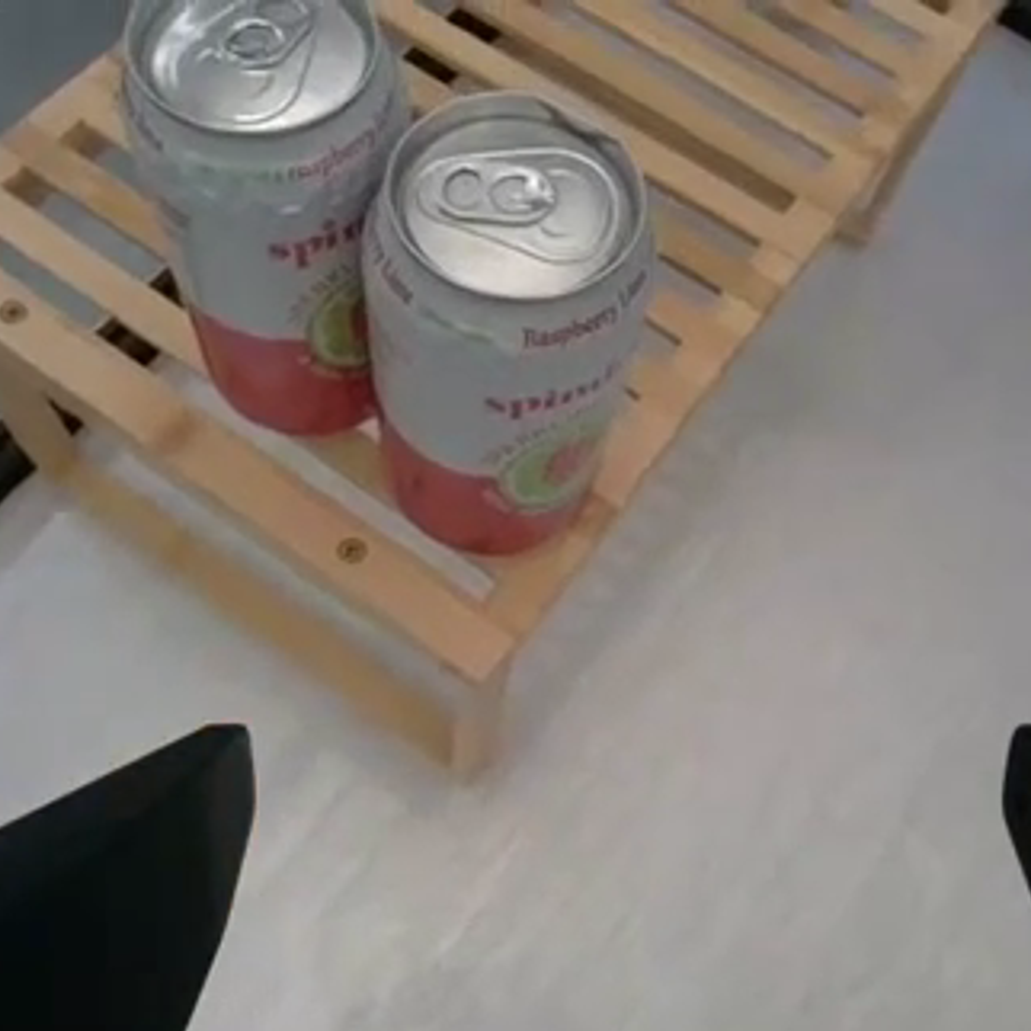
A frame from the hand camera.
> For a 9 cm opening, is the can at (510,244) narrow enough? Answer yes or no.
Yes
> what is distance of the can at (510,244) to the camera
20.9 cm from the camera.
